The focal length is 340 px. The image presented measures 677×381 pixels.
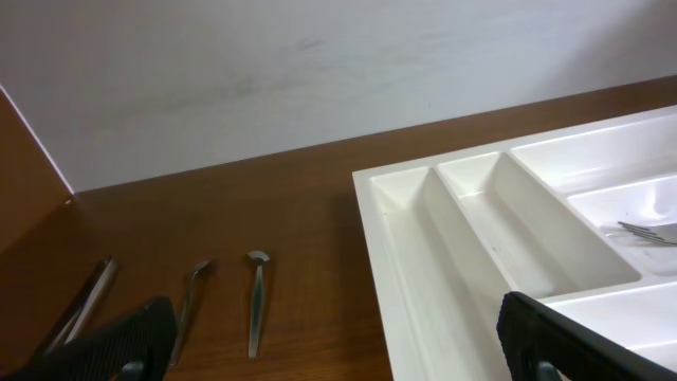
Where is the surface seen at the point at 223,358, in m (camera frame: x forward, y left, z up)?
(0.288, 0.098, -0.141)

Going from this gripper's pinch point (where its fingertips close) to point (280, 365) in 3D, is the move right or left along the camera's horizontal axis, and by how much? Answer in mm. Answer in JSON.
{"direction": "left", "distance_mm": 46}

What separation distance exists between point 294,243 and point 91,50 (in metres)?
0.461

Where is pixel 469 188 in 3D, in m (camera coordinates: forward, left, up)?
(0.413, -0.155, 0.003)

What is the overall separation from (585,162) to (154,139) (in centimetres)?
65.7

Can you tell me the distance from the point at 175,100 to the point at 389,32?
37.2cm

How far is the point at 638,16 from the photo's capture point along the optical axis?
1.765 feet

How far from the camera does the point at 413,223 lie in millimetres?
393

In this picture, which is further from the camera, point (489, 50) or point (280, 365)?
point (489, 50)

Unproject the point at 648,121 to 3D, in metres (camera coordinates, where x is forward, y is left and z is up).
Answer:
(0.379, -0.345, 0.078)

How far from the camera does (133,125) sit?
1.955 ft

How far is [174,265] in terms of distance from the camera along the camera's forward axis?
410mm

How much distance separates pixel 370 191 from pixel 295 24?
31.1cm

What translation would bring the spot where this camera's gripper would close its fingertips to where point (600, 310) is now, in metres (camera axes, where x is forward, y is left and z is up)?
(0.122, -0.167, -0.042)

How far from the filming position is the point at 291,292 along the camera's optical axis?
0.336 metres

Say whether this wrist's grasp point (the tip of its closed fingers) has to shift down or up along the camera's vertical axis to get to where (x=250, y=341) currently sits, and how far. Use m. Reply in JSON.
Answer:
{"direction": "down", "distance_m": 0.097}

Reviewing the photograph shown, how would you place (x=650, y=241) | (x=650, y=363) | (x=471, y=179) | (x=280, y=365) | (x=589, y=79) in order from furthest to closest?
(x=589, y=79) > (x=471, y=179) > (x=650, y=241) > (x=280, y=365) > (x=650, y=363)

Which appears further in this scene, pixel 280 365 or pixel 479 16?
pixel 479 16

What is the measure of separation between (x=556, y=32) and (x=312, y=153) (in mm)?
443

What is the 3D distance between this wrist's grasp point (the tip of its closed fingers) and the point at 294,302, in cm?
24.5

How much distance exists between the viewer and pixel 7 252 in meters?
0.518

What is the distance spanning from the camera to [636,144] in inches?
15.43

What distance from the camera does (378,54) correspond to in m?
0.554

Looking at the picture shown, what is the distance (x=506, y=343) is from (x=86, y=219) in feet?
2.159

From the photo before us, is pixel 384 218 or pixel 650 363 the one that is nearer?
pixel 650 363

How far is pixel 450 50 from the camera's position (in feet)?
1.819

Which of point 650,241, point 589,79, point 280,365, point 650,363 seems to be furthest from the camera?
point 589,79
